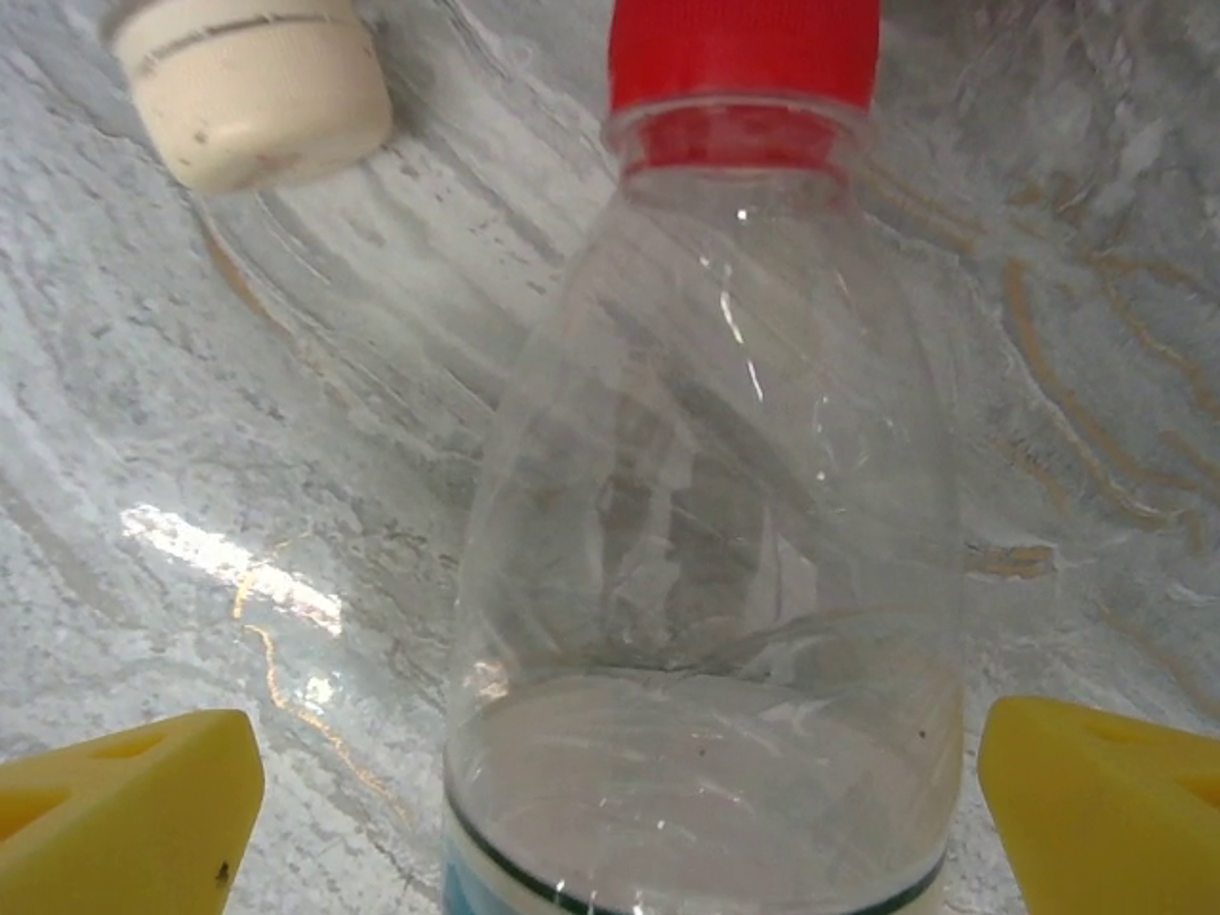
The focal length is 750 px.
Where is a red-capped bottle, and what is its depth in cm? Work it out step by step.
Position in the image: (616, 576)
Endpoints: (487, 457), (948, 457)
Apparent size = 948 − 487 = 461 px
Real size ≈ 7.8 cm
Distance from the camera = focal length × real size ÷ apparent size = 750 × 7.8 ÷ 461 = 12.7 cm
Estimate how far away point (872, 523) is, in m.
0.123
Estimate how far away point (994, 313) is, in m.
0.123
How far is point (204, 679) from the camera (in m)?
0.131
